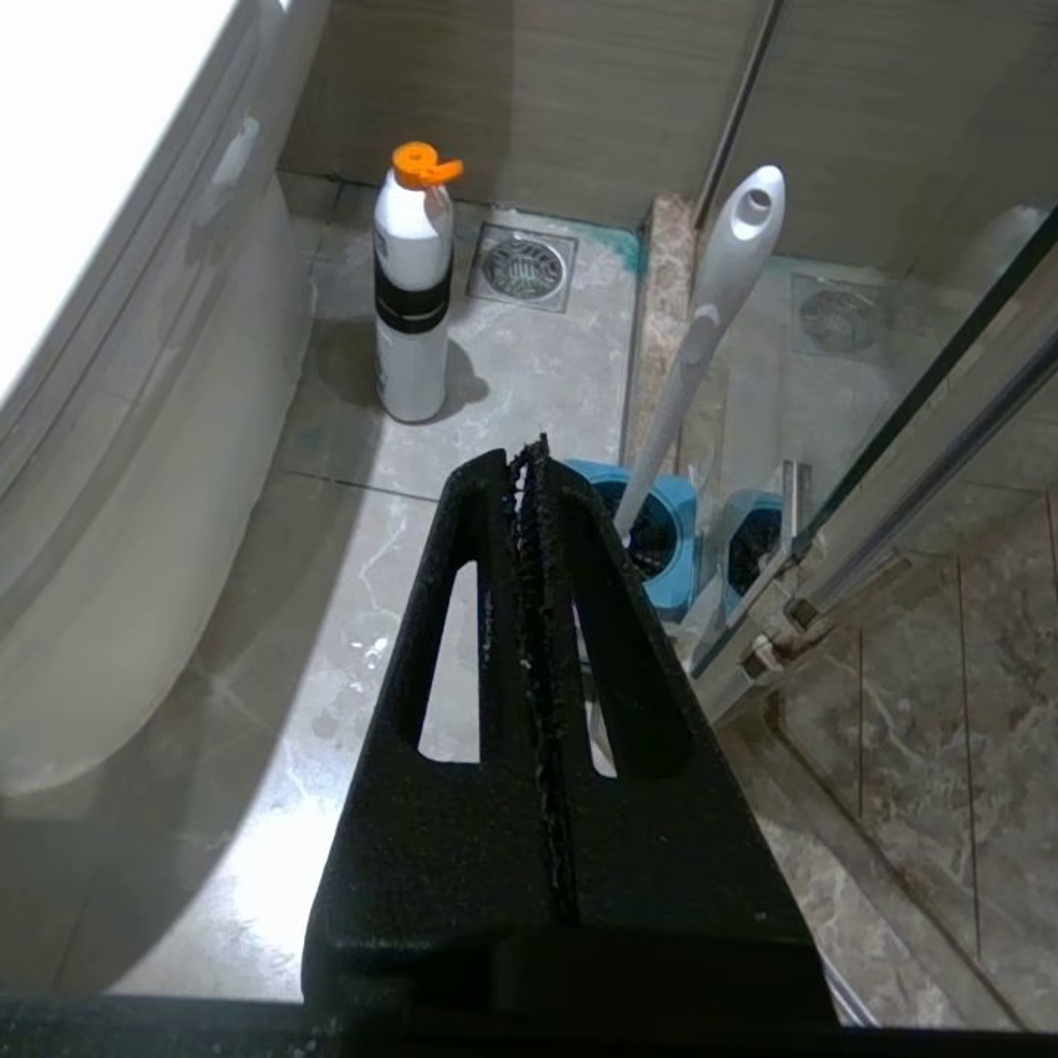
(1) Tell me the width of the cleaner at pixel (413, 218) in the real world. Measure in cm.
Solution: It's about 5.4cm across.
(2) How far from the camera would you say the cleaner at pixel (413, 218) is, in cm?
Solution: It's 64.7cm away.
